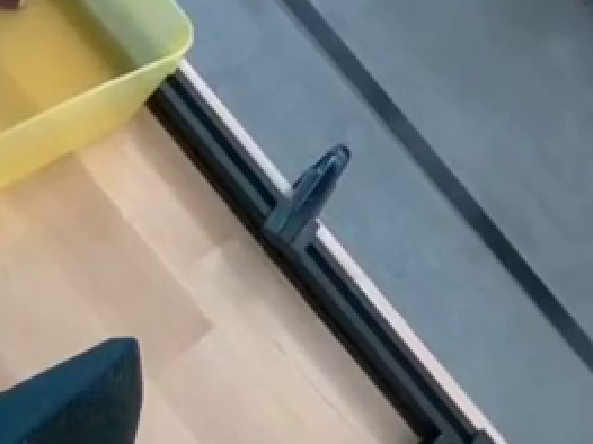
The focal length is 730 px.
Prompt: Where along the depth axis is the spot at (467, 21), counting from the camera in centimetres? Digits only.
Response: 207.1

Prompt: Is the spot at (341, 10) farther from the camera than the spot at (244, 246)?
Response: Yes.

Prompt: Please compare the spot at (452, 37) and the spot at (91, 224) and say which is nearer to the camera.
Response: spot at (91, 224)

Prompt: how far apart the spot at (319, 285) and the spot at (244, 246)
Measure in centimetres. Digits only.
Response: 4.4

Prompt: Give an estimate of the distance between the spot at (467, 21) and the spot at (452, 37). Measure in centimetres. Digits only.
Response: 10.8

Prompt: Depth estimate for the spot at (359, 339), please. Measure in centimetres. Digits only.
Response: 38.0

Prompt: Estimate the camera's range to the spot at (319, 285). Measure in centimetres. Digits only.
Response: 38.0

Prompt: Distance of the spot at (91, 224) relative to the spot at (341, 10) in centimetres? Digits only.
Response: 160.0

